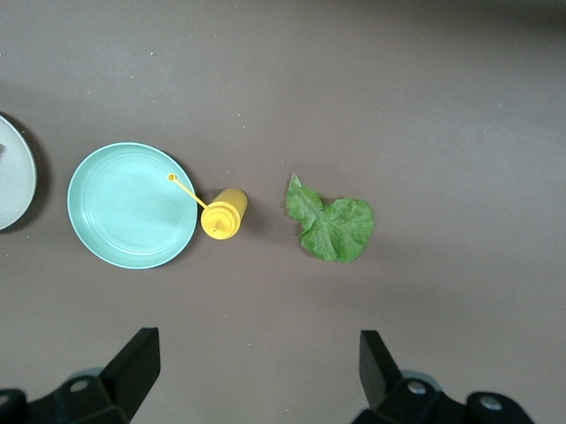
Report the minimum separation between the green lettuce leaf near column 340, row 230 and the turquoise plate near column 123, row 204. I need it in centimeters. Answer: 14.0
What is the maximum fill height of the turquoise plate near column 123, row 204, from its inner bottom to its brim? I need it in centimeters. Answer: 1.9
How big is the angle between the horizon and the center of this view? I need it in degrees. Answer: 79
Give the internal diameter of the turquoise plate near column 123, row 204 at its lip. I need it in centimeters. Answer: 18.3
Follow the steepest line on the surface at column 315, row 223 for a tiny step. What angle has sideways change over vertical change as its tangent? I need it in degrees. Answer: 84
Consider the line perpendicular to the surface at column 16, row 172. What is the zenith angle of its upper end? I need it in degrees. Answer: 10
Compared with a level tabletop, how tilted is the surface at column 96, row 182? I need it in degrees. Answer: 17
